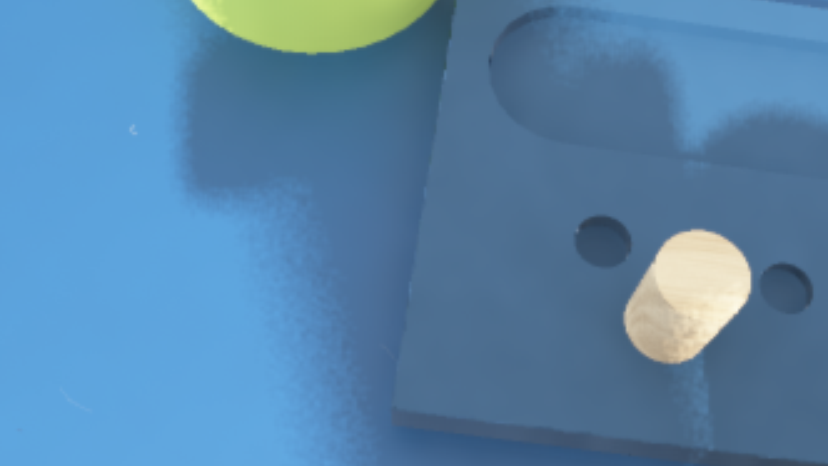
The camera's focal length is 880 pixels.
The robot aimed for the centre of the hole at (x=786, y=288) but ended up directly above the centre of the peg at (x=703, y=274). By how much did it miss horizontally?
4cm
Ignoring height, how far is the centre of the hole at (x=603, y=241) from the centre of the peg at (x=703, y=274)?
3cm
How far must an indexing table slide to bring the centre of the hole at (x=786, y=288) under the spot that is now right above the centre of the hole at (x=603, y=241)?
5cm
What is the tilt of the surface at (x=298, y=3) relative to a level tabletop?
90°
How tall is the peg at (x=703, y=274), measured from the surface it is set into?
3cm
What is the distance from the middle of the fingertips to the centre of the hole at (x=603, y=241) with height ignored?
11cm
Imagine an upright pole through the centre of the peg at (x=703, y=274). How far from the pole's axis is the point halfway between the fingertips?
9cm
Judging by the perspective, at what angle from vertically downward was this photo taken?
26°
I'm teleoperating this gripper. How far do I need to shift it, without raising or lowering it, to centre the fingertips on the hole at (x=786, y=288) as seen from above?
12cm
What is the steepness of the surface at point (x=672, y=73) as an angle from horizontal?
0°
